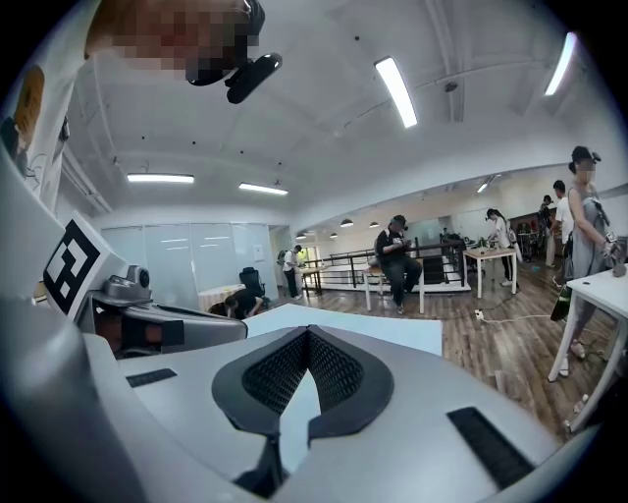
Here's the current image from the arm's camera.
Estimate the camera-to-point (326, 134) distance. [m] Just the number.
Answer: 2.54
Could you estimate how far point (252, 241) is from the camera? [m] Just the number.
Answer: 3.78
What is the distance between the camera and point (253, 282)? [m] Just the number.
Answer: 3.43
